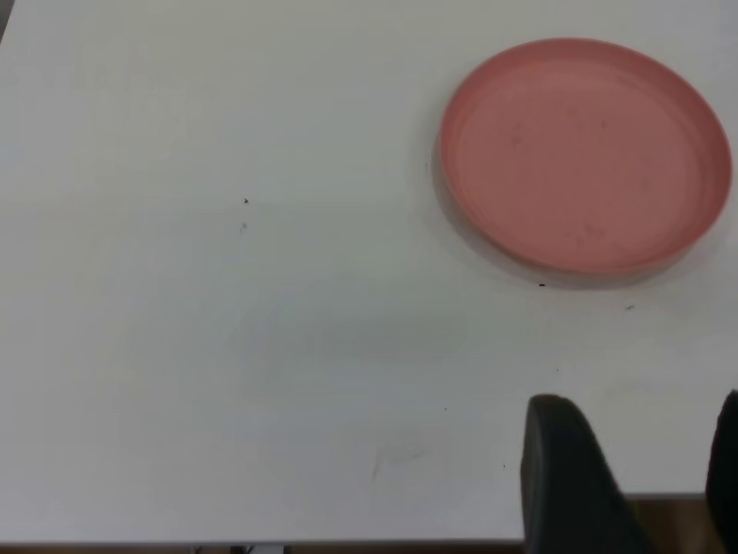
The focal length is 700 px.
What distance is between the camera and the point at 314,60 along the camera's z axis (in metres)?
0.56

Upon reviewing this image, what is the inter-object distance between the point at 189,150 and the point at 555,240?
0.883 ft

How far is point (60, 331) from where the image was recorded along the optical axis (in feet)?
1.50

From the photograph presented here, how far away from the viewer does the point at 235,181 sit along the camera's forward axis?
506 mm

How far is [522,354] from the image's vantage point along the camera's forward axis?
0.44 meters

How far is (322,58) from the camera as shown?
1.826 ft

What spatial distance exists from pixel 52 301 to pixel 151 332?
7.1cm

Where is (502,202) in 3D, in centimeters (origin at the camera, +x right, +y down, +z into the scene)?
(8.7, -5.8, 49.3)

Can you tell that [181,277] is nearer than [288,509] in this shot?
No

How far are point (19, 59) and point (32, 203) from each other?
141mm

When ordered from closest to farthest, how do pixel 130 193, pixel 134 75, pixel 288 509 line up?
pixel 288 509 < pixel 130 193 < pixel 134 75

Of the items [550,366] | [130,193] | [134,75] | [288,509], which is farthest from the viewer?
[134,75]

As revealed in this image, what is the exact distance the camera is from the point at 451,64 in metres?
0.55

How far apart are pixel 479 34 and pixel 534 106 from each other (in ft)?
0.27

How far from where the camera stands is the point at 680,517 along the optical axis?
401mm

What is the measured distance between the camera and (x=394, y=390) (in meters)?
0.43

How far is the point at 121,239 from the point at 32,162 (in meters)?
0.10

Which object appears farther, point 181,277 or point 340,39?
point 340,39

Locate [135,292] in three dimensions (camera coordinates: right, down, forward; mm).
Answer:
(-159, 5, 467)

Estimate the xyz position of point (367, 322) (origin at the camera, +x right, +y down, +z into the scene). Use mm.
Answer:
(-6, 24, 454)

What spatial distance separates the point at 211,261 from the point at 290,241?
0.177ft

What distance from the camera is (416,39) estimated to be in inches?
22.17
